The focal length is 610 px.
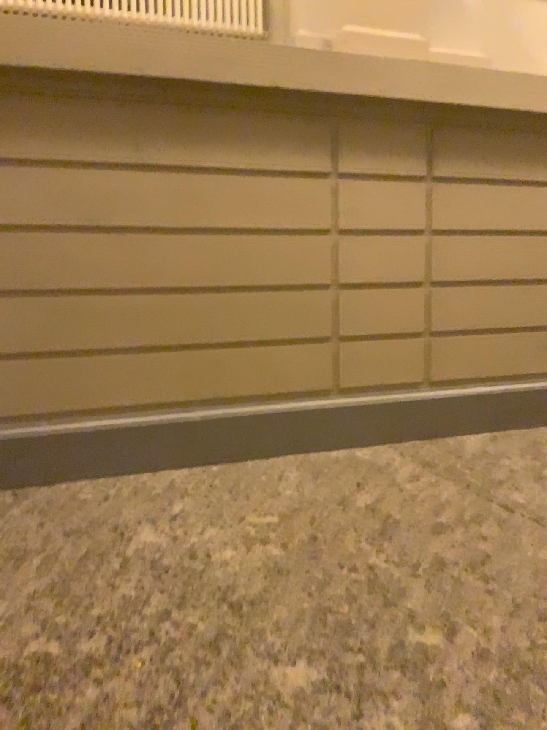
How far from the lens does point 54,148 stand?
2.89 meters

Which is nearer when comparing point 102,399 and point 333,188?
point 102,399

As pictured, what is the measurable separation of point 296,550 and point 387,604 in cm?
46

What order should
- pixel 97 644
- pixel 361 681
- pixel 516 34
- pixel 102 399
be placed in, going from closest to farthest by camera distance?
pixel 361 681 < pixel 97 644 < pixel 102 399 < pixel 516 34

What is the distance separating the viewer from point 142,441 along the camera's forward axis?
311 centimetres

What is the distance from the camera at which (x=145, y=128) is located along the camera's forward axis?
3021 millimetres

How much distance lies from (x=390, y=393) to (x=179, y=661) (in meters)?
2.37

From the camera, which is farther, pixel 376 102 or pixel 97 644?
pixel 376 102

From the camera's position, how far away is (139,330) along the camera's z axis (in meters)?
3.12

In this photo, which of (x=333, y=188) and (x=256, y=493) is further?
(x=333, y=188)

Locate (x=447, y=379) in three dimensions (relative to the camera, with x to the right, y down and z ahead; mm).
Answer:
(1088, 138, 3779)

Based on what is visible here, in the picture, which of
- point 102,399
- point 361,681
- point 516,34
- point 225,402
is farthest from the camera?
point 516,34

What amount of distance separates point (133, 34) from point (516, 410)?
299 cm

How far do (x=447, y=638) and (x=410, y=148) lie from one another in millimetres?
2759

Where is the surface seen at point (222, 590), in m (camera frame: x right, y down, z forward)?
(-0.16, 0.72, 1.88)

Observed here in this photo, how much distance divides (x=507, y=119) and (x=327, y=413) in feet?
6.93

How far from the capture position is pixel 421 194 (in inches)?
141

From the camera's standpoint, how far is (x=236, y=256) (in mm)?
3246

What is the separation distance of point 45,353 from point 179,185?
1.08m

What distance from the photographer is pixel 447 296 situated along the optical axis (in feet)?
12.2

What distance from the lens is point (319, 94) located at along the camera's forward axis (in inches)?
129

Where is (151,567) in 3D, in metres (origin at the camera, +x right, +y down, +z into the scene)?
(-0.41, 0.71, 2.06)

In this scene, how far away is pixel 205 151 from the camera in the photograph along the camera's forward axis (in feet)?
10.3
